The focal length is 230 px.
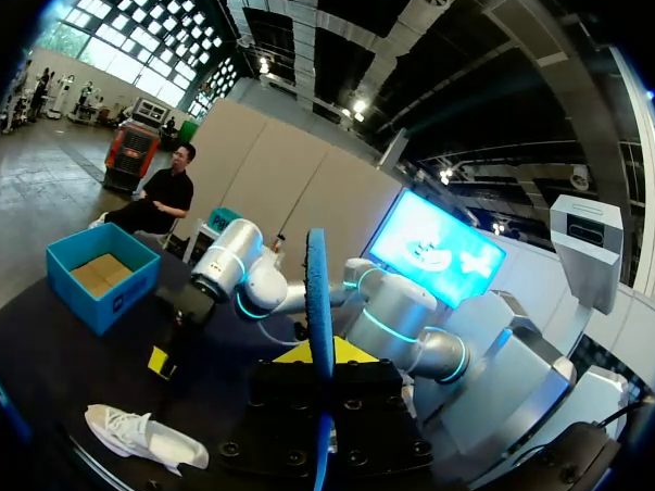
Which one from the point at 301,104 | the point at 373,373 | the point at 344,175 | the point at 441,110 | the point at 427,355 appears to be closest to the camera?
the point at 373,373

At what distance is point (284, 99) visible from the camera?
19.553ft

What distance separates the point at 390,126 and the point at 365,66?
212.2cm

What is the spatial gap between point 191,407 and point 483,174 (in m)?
6.75

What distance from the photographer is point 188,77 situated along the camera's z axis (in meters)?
4.12

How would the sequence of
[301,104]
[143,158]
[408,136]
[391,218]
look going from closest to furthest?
[391,218]
[143,158]
[408,136]
[301,104]

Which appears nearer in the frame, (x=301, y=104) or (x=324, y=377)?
(x=324, y=377)

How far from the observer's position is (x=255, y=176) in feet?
7.17

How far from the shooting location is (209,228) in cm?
170.7

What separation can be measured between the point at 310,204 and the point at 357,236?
55.1 centimetres

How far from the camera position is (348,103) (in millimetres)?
5644

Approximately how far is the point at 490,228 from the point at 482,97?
14.834 feet

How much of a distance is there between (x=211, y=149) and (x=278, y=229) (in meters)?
1.21

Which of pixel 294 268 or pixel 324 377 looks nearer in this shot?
pixel 324 377

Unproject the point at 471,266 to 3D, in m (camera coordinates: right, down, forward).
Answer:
(1.148, 0.163, 1.563)

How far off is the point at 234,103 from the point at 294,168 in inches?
44.01

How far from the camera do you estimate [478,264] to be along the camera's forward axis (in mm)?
1527

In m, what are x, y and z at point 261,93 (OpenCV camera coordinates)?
(-2.077, -4.764, 5.858)

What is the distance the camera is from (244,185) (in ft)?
7.21

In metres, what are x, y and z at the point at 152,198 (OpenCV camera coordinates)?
(-1.572, -0.434, 1.597)

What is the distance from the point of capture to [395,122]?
541.3 cm

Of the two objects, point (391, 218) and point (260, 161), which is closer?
point (391, 218)

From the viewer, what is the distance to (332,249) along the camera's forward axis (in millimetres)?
2228
